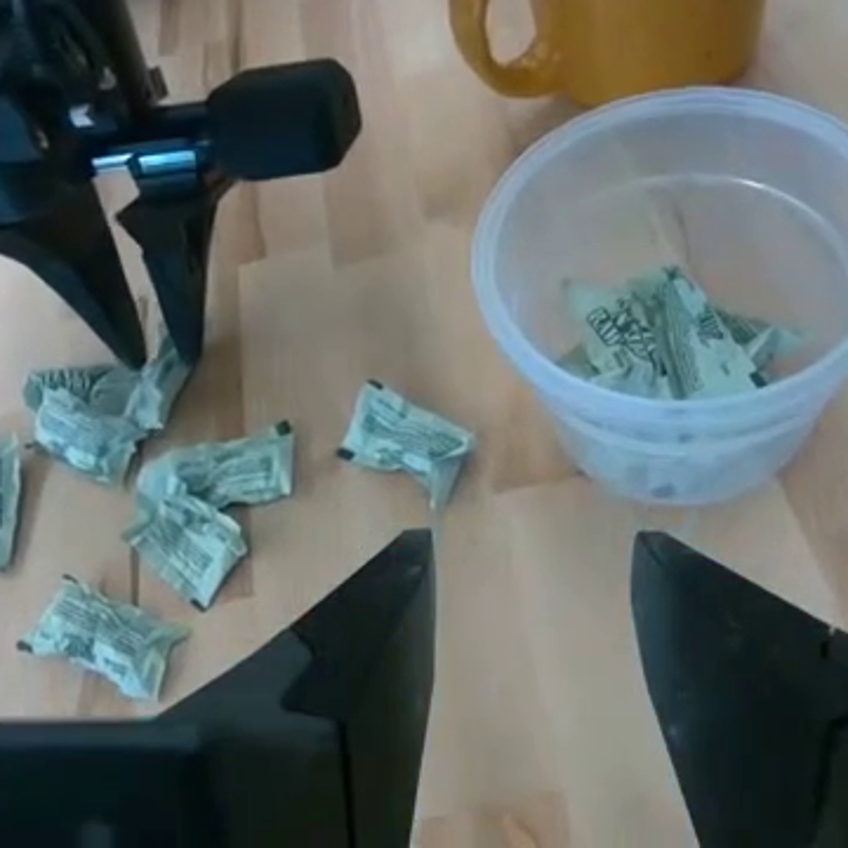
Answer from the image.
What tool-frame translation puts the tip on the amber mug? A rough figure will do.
right: 5 centimetres, up: 10 centimetres and forward: 24 centimetres
